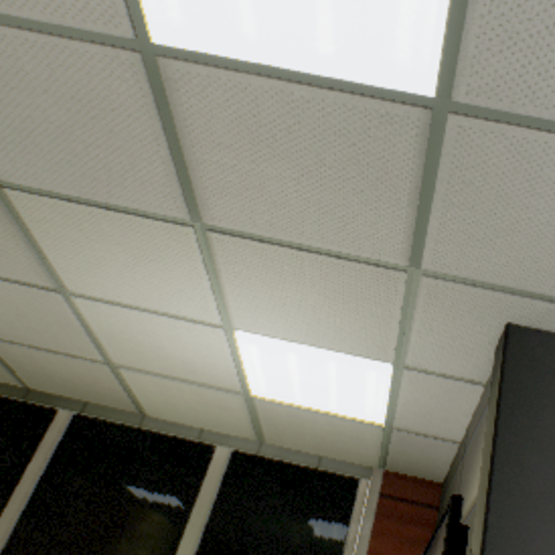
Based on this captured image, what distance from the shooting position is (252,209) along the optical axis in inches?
111

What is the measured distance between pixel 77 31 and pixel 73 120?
1.56ft

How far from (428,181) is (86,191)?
1.59 m

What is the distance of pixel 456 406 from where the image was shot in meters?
3.92

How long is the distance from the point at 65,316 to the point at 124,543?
2.06 metres

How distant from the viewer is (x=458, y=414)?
4.02 m

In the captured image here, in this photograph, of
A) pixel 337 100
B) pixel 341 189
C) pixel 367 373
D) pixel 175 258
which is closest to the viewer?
pixel 337 100

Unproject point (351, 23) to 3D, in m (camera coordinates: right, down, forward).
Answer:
(0.22, -0.75, 1.84)

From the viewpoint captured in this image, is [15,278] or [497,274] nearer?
[497,274]

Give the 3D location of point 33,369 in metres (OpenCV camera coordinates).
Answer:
(-1.80, 0.66, 5.58)

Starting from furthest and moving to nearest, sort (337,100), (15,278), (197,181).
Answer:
(15,278), (197,181), (337,100)

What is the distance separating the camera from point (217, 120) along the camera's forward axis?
241 centimetres

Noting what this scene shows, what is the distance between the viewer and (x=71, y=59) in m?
2.39

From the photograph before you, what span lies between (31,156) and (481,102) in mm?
1987

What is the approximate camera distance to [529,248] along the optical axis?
2.45 meters

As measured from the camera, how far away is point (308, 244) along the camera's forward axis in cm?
291

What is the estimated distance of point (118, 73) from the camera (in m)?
2.37

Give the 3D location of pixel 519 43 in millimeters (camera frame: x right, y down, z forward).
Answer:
(685, -667, 1693)

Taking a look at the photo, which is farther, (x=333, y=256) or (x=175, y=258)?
(x=175, y=258)

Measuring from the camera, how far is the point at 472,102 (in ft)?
6.33

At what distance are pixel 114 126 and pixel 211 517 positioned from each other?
149 inches

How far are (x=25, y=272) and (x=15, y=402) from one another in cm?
253
